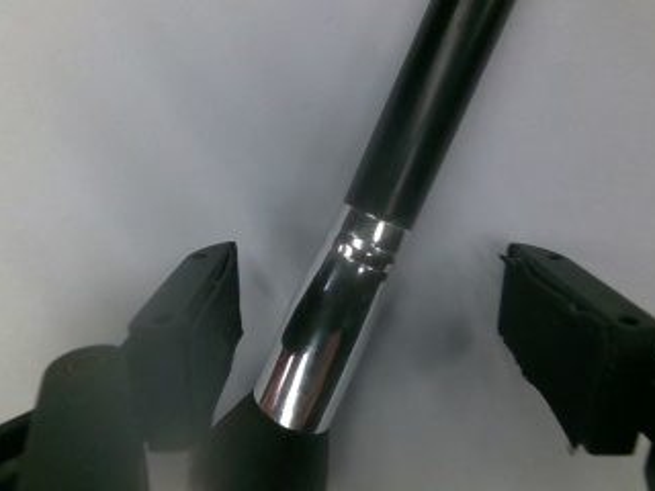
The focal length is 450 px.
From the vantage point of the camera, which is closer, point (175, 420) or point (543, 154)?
point (175, 420)

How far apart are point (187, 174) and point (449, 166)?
2.58 inches

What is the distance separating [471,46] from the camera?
89 mm

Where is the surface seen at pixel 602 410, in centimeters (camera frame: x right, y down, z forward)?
(4.0, 2.4, 6.4)

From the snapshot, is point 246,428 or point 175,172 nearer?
point 246,428

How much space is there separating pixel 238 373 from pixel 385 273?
50 mm

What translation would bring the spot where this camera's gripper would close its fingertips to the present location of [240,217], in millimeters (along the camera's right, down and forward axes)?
(-32, -13, 2)

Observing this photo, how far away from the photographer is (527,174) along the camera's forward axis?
0.343 ft

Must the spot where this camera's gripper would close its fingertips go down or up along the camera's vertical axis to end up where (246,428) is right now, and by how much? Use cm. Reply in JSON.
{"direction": "down", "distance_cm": 3.1}

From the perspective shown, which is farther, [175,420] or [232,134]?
[232,134]

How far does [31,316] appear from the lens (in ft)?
0.410

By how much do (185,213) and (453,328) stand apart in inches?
2.94

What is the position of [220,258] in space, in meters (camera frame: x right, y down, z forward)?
(-0.020, 0.003, 0.084)

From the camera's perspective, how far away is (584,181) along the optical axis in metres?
0.103

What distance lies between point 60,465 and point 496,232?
95 millimetres

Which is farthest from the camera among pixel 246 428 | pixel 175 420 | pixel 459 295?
pixel 459 295

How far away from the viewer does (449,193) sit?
0.107 m

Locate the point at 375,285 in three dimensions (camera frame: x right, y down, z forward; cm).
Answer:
(1.0, 0.9, 9.6)

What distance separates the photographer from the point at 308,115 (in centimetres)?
10.9

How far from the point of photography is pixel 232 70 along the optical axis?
0.359 ft

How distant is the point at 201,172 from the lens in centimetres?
11.4

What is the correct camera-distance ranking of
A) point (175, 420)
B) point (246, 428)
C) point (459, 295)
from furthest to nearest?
1. point (459, 295)
2. point (246, 428)
3. point (175, 420)

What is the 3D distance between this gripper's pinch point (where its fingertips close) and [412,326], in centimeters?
1.8

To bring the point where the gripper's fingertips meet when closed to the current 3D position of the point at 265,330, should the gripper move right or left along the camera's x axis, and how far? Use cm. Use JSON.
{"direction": "left", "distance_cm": 2.6}

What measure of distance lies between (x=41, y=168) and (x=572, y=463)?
0.520 ft

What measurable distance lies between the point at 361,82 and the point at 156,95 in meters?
0.052

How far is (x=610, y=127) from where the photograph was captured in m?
0.101
